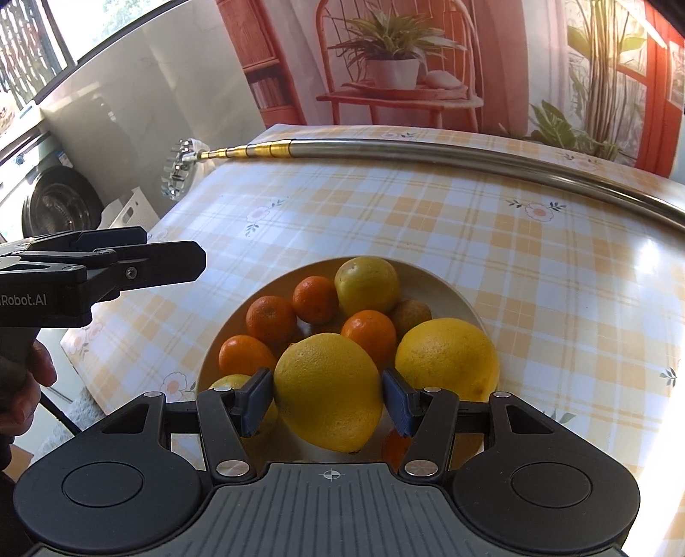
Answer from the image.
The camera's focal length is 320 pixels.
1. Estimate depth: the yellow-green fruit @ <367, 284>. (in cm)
~18.8 centimeters
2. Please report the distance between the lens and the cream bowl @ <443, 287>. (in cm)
~24.6 centimeters
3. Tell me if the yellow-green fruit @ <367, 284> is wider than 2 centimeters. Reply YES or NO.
YES
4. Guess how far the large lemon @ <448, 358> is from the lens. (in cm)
~16.5 centimeters
